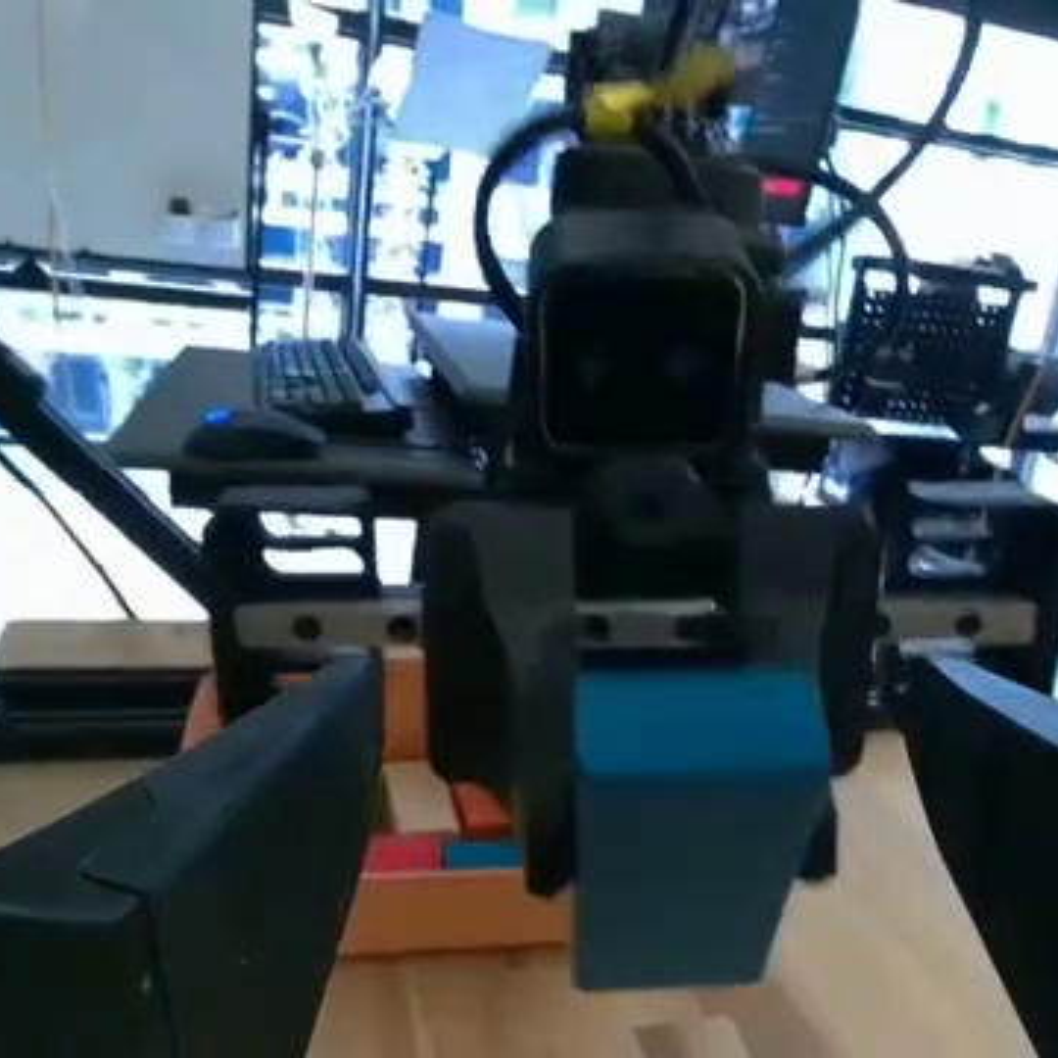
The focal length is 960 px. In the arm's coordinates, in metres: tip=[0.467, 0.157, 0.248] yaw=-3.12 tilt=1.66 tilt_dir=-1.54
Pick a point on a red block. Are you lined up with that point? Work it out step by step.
Red block: at (401, 853)
Where the gripper would land, going straight down: (644, 798)
Error right in the image ~ -0.060 m
Error up in the image ~ 0.273 m, after correcting for the viewing angle (in raw pixels, the point is below the landing spot)
Image right, in the arm's axes = (cos(yaw), sin(yaw)) = (cos(-3.12), sin(-3.12)) = (-1.000, -0.022)
Image up, in the arm's axes = (-sin(yaw), cos(yaw)) = (0.022, -1.000)
Move = error right * image right + error up * image up = -0.060 * (-1.000, -0.022) + 0.273 * (0.022, -1.000) = (0.066, -0.272) m
Target = tip + move = (0.467, 0.157) + (0.066, -0.272) = (0.533, -0.115) m
Length of the move = sqrt(0.066**2 + (-0.272)**2) = 0.280 m
Lined up (within 0.02 m)? 0.280 >= 0.02, so no
